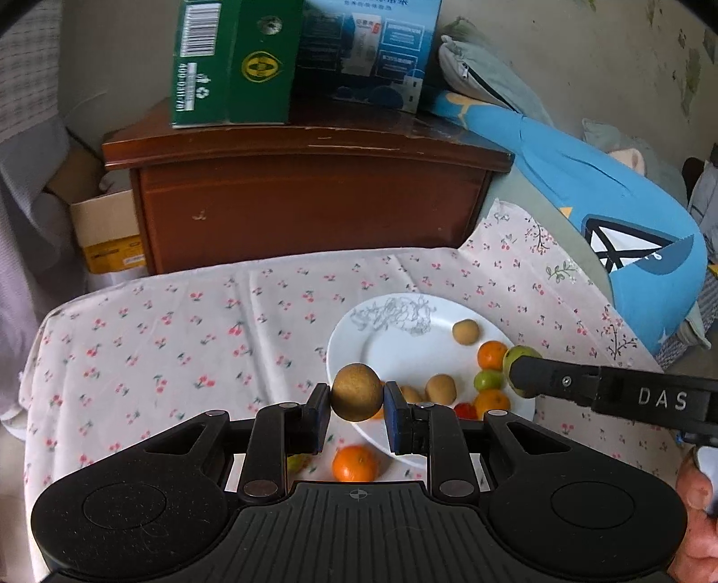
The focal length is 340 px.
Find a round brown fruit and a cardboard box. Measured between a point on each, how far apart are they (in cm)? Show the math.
Round brown fruit: at (357, 393), depth ~ 13.6 cm
Cardboard box: at (235, 49), depth ~ 21.0 cm
Difference across the image ~ 28.2 cm
Depth difference = 21.0 - 13.6 = 7.4 cm
Total distance = sqrt(difference across the image**2 + depth difference**2) = sqrt(28.2**2 + 7.4**2) = 29.2 cm
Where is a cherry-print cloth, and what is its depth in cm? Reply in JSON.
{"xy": [130, 359], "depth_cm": 25.5}
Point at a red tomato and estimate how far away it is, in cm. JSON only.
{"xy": [467, 407], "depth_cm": 25.9}
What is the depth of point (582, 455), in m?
0.063
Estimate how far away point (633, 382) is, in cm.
9.0
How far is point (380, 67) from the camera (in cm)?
44.7
